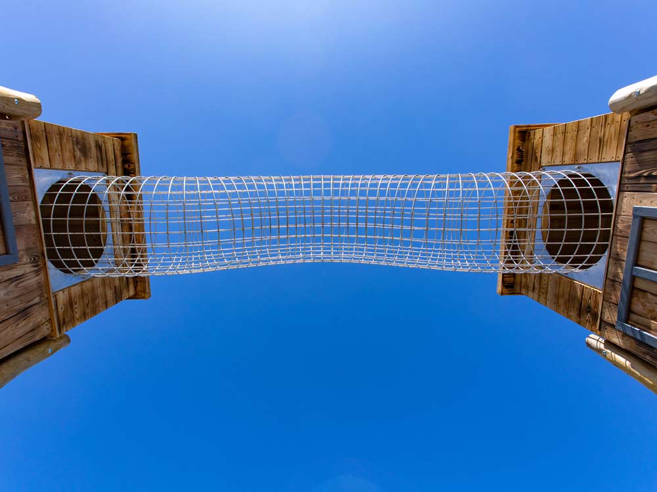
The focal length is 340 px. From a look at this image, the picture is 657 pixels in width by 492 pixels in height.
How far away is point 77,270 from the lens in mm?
5926

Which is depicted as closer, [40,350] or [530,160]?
[40,350]

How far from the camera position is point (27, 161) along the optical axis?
4773 millimetres

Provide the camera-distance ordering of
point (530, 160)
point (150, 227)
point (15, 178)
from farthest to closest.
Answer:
point (530, 160) > point (150, 227) > point (15, 178)

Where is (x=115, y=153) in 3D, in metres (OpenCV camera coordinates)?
(-4.35, -1.89, 6.86)

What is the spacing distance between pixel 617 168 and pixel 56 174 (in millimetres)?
8436

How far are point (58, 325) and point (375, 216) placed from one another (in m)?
5.40

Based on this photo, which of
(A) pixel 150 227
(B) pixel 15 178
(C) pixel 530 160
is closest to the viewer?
(B) pixel 15 178

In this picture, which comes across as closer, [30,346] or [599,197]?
[30,346]

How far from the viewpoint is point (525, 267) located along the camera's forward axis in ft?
21.7

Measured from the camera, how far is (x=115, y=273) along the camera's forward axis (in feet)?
20.1

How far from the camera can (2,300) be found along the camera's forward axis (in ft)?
14.4

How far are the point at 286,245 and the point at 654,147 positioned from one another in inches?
206

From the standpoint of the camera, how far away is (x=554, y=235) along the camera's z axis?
22.1ft

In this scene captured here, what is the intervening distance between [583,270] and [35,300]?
837 cm

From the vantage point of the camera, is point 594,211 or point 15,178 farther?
point 594,211

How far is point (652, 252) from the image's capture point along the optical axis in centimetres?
408

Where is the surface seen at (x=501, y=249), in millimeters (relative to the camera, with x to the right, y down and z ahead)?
(3189, 67, 6188)

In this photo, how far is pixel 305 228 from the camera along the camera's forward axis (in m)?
5.92

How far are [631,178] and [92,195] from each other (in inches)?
347

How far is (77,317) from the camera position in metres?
5.73

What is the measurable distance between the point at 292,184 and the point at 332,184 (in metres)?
0.71

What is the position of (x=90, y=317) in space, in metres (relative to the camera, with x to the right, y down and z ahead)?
(-4.32, 1.31, 6.09)
